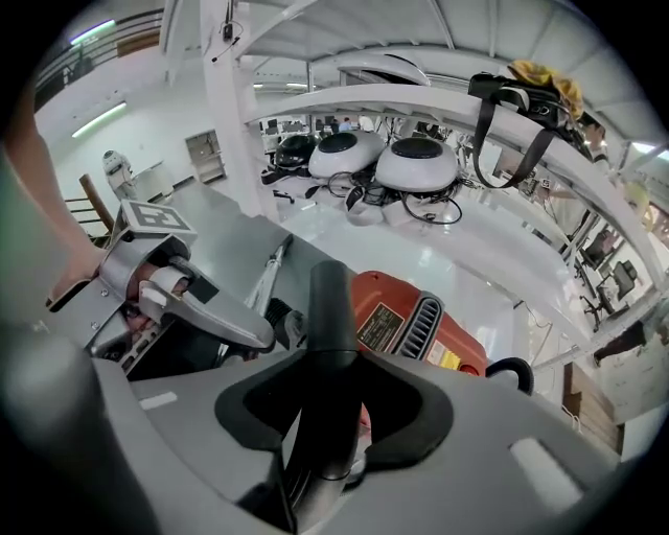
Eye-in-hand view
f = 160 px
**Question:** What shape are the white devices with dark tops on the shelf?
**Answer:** They are rounded and dome-like, with dark oval tops.

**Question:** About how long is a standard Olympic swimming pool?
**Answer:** An Olympic swimming pool is 50 metres long.

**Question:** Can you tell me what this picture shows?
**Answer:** A fisheye view from a gripper shows a red power tool with a black handle up close, with a hand in a grey device on the left and white shelving holding rounded white devices and cables behind.

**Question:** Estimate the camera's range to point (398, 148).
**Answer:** 436 mm

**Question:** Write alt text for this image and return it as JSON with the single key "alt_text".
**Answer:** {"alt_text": "Wide-angle gripper view of a red tool in a bright white workspace with shelves, cables and a black bag with a strap."}

